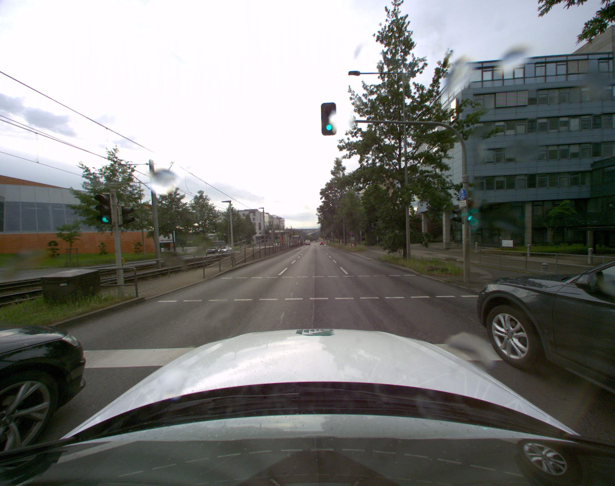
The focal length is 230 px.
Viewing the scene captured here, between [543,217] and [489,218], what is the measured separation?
24.1 feet

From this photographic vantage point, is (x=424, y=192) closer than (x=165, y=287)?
No

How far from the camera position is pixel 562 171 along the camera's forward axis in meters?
28.3

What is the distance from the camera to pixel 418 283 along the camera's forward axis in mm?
8297

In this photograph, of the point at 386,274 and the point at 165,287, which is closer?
the point at 165,287

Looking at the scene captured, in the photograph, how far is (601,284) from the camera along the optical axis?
1.98 m

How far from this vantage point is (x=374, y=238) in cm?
4812

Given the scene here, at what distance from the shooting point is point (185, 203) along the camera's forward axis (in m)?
42.7

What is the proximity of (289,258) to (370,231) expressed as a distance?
3103 cm

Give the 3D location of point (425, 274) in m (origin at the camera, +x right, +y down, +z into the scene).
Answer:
(5.06, 1.45, 10.25)

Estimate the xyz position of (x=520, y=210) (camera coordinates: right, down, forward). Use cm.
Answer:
(2976, -442, 3283)

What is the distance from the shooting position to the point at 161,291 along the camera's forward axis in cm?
768

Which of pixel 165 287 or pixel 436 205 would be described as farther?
pixel 436 205

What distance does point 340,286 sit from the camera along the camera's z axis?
8037 mm

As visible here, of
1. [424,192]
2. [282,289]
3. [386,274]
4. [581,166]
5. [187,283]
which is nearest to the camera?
[282,289]

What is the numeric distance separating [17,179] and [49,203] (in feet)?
72.5

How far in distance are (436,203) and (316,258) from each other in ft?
38.3

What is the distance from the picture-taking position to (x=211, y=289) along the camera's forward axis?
25.7 ft

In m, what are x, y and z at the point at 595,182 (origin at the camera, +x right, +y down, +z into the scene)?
(35.43, -7.33, 28.77)

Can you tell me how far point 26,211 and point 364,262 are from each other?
6214cm

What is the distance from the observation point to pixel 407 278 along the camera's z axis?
945 centimetres

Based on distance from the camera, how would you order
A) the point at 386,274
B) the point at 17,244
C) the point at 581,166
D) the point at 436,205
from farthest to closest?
the point at 17,244
the point at 581,166
the point at 436,205
the point at 386,274

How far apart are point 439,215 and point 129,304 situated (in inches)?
600
